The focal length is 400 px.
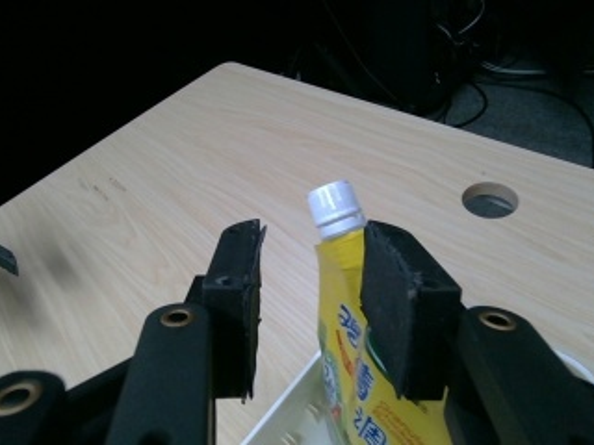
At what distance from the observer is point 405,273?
0.079m

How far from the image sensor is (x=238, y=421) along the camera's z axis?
30.6 cm

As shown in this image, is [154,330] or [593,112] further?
[593,112]

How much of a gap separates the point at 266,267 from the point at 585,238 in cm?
27.9

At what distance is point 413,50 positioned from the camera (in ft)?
4.561

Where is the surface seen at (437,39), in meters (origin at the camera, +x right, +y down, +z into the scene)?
(0.490, -0.644, 1.445)

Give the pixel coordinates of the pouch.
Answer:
(344, 334)

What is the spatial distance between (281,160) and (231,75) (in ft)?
0.934

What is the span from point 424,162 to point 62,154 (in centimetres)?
96.0

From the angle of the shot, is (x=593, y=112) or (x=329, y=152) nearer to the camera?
(x=329, y=152)

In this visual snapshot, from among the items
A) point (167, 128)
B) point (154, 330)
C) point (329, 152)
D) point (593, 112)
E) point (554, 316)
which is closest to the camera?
point (154, 330)

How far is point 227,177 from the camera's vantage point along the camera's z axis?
20.11 inches

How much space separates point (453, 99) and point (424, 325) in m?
1.727

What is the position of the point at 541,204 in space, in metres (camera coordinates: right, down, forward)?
(0.224, -0.016, 0.385)

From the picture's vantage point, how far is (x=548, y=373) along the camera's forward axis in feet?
0.193

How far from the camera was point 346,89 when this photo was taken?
1.594 m

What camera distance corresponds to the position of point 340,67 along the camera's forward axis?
5.135ft

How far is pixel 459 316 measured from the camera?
0.245 ft
